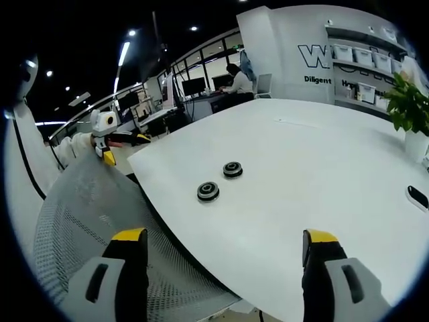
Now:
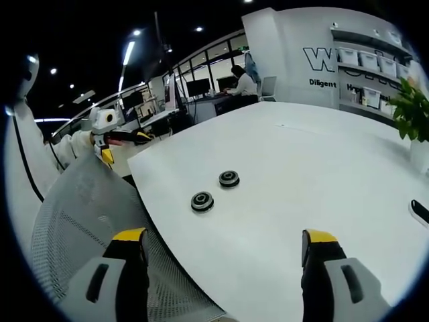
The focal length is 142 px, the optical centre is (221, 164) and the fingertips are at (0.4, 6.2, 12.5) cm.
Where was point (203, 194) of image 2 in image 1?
[209, 184]
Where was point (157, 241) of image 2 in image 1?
[162, 235]
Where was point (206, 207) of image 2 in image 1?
[212, 197]
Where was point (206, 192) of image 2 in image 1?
[211, 182]
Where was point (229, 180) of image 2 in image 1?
[233, 170]
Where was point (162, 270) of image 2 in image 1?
[168, 263]
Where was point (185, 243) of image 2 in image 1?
[193, 233]
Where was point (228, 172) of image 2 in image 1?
[232, 163]
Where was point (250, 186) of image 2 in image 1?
[253, 177]
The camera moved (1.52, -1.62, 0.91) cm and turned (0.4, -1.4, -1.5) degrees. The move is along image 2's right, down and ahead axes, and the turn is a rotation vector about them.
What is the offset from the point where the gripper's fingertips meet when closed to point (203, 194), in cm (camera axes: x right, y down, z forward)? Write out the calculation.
In image 1: (209, 184)
Lens distortion: small
Without the rotation = (209, 184) rotated by (-0.4, 1.4, 1.5) degrees = (212, 185)
Disparity in x = 212 - 203 = 9 px, too small to triangulate
Depth by eye: about 27.0 cm
Right of the camera: about -3.6 cm
Down from the camera: about 5.7 cm
Offset = (right, down, depth) - fingertips = (-3.6, 5.7, 27.0) - (0.4, 6.2, 12.5) = (-4.0, -0.5, 14.5) cm
Between the fingers? no
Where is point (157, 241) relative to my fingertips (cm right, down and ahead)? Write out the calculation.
In image 1: (162, 235)
Lens distortion: too large to triangulate
Depth by eye: about 21.6 cm
Right of the camera: about -12.0 cm
Down from the camera: about 14.2 cm
Offset = (right, down, depth) - fingertips = (-12.0, 14.2, 21.6) - (0.4, 6.2, 12.5) = (-12.4, 8.0, 9.1) cm
Between the fingers? no
